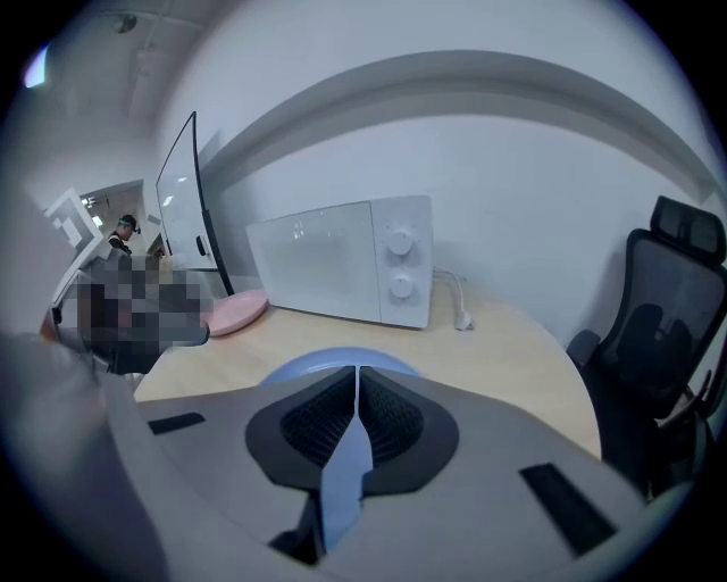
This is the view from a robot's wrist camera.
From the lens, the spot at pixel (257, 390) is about 64 millimetres away.
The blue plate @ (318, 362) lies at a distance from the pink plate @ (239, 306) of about 444 millimetres.
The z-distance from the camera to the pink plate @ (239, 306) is 521 millimetres.
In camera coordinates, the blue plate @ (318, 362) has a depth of 258 millimetres.
